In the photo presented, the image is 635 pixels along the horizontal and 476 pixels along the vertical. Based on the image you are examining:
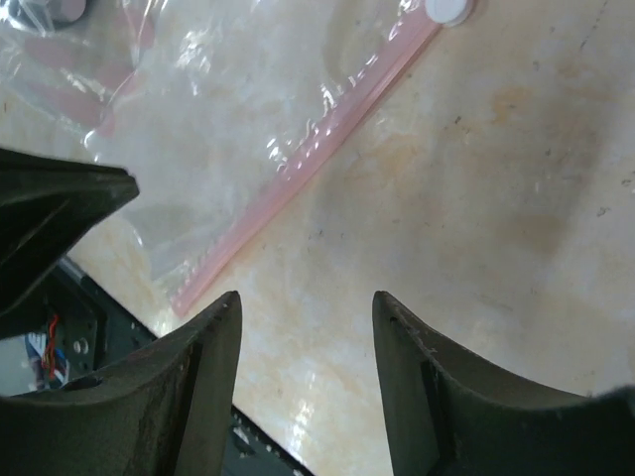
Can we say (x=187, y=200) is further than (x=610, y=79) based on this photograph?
Yes

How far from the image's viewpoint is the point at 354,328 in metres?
0.209

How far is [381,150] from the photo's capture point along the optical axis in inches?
7.47

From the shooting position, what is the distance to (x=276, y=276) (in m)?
0.236

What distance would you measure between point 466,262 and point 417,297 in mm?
27

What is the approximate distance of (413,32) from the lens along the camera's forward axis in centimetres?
17.5

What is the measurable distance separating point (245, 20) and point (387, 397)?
20.2cm

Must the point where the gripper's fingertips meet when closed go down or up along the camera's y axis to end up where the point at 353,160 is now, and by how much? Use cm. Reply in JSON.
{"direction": "up", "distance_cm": 5.7}

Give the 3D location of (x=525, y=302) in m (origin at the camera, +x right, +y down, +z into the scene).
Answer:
(0.079, 0.025, 0.161)

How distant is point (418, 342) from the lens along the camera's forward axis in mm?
97

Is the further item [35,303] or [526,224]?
[35,303]

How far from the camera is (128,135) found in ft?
1.003

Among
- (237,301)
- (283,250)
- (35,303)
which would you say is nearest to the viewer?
(237,301)

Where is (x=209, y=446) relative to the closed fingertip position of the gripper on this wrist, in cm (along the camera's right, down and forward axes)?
(-2.2, 2.8, -4.7)

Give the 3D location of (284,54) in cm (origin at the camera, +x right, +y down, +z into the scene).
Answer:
(-1.7, -9.2, 21.5)

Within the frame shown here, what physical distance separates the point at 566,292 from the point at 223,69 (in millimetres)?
203

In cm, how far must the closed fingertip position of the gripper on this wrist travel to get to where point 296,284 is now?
8.0

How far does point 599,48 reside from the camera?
13.9 centimetres

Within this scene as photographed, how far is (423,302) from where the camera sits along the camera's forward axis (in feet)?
0.612

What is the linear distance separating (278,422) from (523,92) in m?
0.210

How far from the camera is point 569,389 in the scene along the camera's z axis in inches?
6.12

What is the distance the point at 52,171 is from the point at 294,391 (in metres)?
0.161

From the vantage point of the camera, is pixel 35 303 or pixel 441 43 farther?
pixel 35 303

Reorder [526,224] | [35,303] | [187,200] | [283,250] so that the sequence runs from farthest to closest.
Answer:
[35,303] → [187,200] → [283,250] → [526,224]

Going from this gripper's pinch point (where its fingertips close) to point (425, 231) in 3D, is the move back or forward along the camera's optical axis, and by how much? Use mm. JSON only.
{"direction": "forward", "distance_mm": 33}

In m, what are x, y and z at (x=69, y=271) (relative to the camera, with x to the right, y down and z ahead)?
(-0.222, 0.030, 0.382)
